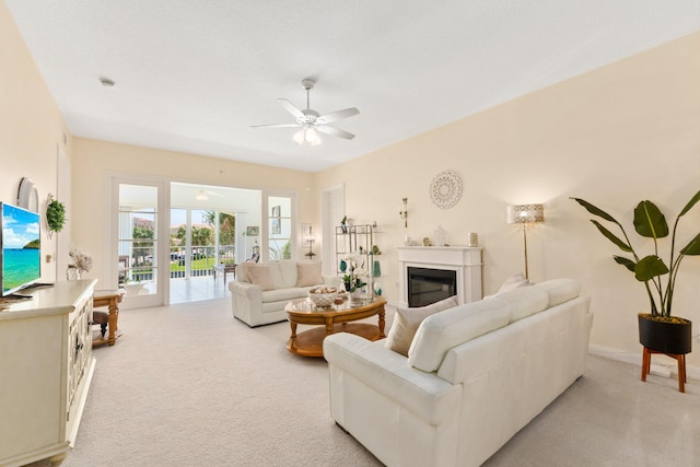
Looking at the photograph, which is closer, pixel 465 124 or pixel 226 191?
pixel 465 124

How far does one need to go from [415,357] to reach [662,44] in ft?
12.3

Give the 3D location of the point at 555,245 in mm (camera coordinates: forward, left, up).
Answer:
(3492, -2384, -140)

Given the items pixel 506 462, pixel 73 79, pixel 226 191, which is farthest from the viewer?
pixel 226 191

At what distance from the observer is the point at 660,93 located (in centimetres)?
283

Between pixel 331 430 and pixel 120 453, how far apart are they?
126 centimetres

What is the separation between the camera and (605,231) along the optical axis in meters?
2.70

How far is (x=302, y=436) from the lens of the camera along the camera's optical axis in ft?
6.27

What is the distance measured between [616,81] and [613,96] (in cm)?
15

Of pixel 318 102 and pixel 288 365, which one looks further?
pixel 318 102

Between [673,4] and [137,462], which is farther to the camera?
[673,4]

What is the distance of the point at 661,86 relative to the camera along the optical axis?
282cm

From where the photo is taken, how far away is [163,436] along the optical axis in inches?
76.0

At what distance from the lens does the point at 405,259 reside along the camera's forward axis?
200 inches

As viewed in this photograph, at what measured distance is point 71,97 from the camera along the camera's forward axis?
144 inches

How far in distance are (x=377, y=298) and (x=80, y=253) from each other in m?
3.69

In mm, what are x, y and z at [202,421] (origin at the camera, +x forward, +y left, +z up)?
(2086, 1021, -1306)

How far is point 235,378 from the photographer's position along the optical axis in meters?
2.71

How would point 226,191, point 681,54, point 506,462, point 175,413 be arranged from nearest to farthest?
point 506,462
point 175,413
point 681,54
point 226,191

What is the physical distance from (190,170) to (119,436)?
514cm

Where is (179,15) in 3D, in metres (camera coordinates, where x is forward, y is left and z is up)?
(2.33, 1.32, 1.69)

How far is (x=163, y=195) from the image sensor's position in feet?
18.7

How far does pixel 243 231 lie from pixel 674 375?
1004 centimetres
